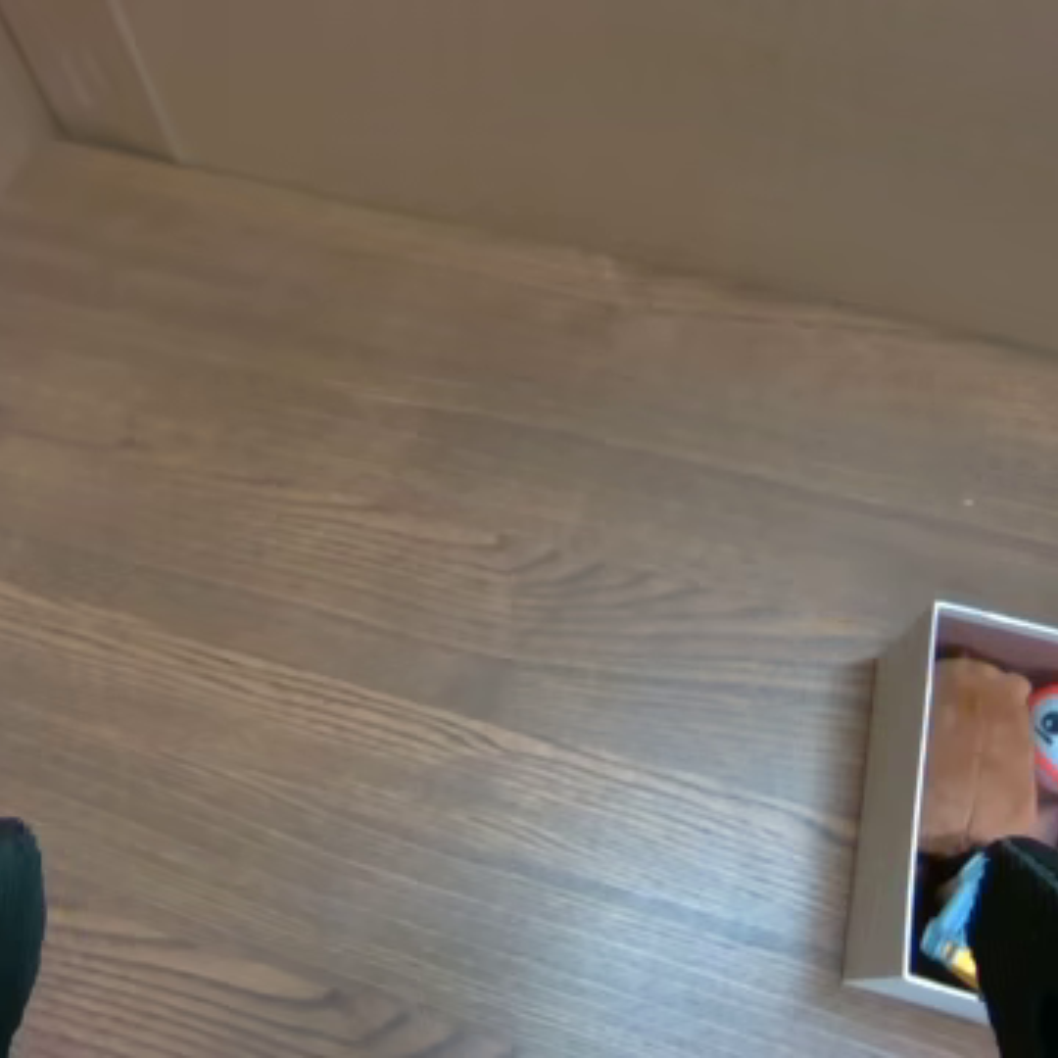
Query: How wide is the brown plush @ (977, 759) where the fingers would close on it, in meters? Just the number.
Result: 0.054
